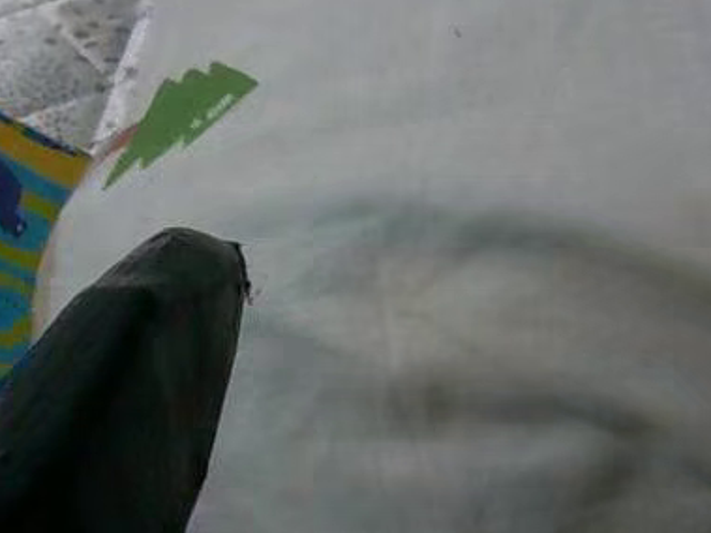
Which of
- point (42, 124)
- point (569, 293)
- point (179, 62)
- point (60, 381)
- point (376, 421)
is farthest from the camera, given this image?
point (42, 124)

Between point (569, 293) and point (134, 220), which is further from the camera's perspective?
point (134, 220)

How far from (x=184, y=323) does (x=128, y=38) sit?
435 mm

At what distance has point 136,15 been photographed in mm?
488

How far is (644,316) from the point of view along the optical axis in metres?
0.137

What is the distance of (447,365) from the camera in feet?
0.505

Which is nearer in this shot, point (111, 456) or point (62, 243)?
point (111, 456)

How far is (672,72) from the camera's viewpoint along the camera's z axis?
14.5 cm

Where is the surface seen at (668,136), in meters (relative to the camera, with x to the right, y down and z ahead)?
(0.060, -0.025, 0.140)

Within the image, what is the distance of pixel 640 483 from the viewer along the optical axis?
0.486 ft

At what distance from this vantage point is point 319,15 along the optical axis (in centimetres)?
19.6

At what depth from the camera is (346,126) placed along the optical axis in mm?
172

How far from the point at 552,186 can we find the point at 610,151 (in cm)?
1.3

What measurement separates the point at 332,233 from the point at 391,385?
0.112ft

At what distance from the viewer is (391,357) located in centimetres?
15.9

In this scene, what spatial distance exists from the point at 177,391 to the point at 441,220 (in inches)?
3.26

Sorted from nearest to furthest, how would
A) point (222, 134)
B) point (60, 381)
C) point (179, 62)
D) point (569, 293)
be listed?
point (60, 381) → point (569, 293) → point (222, 134) → point (179, 62)

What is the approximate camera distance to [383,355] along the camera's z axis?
0.160 meters

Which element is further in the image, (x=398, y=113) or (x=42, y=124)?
(x=42, y=124)

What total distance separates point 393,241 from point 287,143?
39mm

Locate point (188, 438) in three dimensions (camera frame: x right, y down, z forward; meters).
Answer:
(-0.018, 0.019, 0.088)

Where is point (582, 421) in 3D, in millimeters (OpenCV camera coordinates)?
(44, 30, 146)
